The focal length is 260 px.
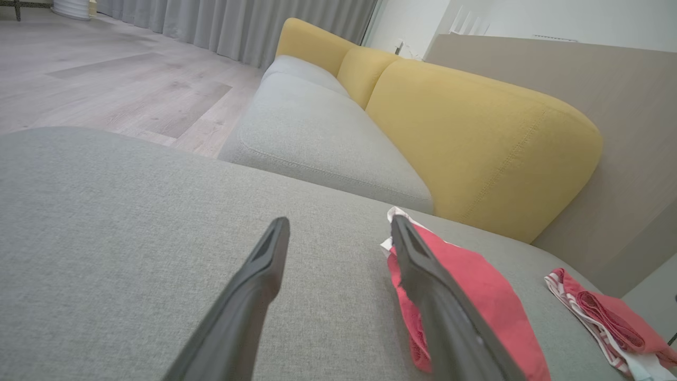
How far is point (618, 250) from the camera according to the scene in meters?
0.594

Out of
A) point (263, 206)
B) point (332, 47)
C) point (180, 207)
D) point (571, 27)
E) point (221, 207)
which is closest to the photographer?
point (180, 207)

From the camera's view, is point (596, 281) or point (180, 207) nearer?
point (180, 207)

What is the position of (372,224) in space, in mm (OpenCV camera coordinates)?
(48, 32, 370)

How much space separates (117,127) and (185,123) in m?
0.296

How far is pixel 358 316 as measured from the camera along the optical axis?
228 mm

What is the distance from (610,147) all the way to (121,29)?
145.02 inches

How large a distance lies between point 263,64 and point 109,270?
3676mm

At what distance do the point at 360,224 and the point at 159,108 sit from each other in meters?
1.427

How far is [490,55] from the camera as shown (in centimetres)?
116.3

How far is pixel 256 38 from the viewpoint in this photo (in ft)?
10.270

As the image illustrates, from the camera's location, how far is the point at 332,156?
24.58 inches

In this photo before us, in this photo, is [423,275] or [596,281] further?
[596,281]

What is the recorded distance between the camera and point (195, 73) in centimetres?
203.9

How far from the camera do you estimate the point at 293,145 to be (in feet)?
1.957

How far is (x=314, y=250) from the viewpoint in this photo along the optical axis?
27.9cm

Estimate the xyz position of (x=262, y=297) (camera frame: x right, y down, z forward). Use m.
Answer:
(-0.022, 0.028, 0.075)

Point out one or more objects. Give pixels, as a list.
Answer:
- red garment (475, 296)
